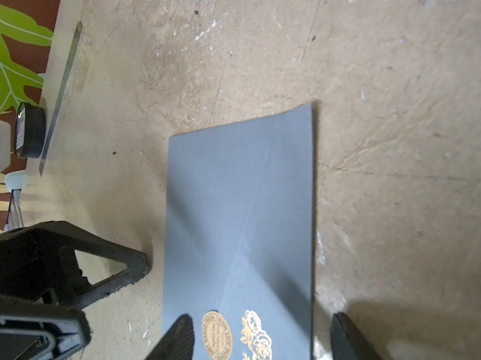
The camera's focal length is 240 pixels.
you're the gripper. is the round gold seal less than 0.03m from your fingertips? Answer in JSON.
Answer: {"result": false}
you're the gripper. is the dark grey card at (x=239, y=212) less than 0.04m from your fingertips? Answer in JSON.
Answer: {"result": false}
